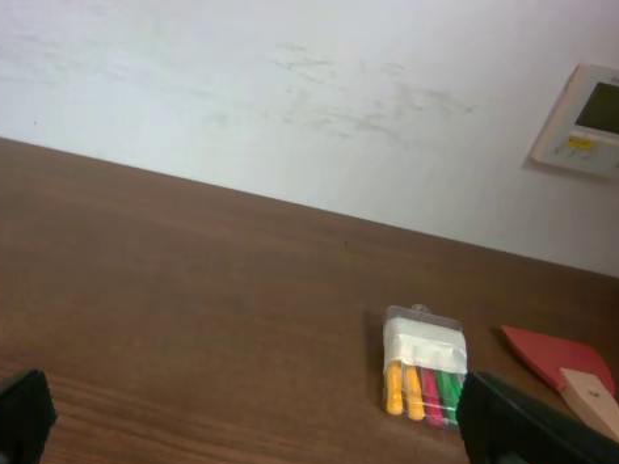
Query: Give the horizontal offset in the image from the fingertips to the pale handle. In inches, please.
Result: Right: 11.4 inches
Query: tcp to the pale handle along the approach axis, how far
In inches, please.
Result: 8.1 inches
